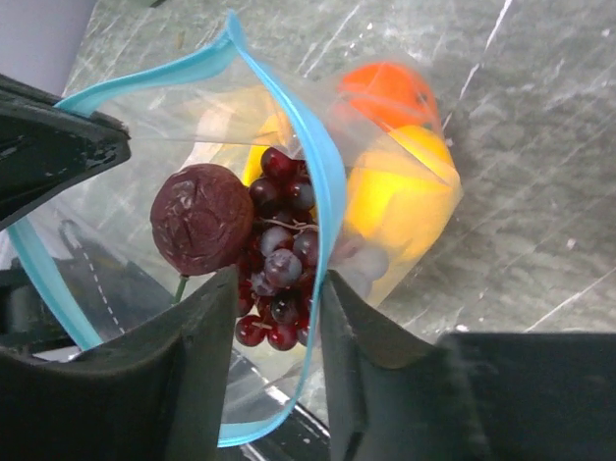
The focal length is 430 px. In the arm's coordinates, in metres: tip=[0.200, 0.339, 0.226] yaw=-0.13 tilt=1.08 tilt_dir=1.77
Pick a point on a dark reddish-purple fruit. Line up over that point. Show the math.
Dark reddish-purple fruit: at (283, 265)
Going straight down, the gripper lands at: (431, 275)
Offset right in the picture ≈ -0.020 m
Offset up in the picture ≈ 0.005 m
Picture right, in the arm's axes = (cos(yaw), sin(yaw)) = (cos(-0.13), sin(-0.13)) = (0.992, -0.130)
Picture up, in the arm's axes = (-sin(yaw), cos(yaw)) = (0.130, 0.992)
Move = offset right * picture right + offset up * picture up = -0.020 * (0.992, -0.130) + 0.005 * (0.130, 0.992) = (-0.019, 0.008) m
Goal = tip + move = (0.200, 0.339) + (-0.019, 0.008) = (0.181, 0.347) m
Distance to move = sqrt((-0.019)^2 + 0.008^2) = 0.021 m
Lined up to begin with (within 0.02 m)? 0.021 >= 0.02, so no
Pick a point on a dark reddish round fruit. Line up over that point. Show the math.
Dark reddish round fruit: at (202, 206)
Going straight down, the gripper lands at: (431, 275)
Offset right in the picture ≈ -0.047 m
Offset up in the picture ≈ 0.031 m
Picture right, in the arm's axes = (cos(yaw), sin(yaw)) = (cos(-0.13), sin(-0.13)) = (0.992, -0.130)
Picture up, in the arm's axes = (-sin(yaw), cos(yaw)) = (0.130, 0.992)
Move = offset right * picture right + offset up * picture up = -0.047 * (0.992, -0.130) + 0.031 * (0.130, 0.992) = (-0.043, 0.037) m
Goal = tip + move = (0.200, 0.339) + (-0.043, 0.037) = (0.157, 0.376) m
Distance to move = sqrt((-0.043)^2 + 0.037^2) = 0.057 m
Lined up to begin with (within 0.02 m)? 0.057 >= 0.02, so no
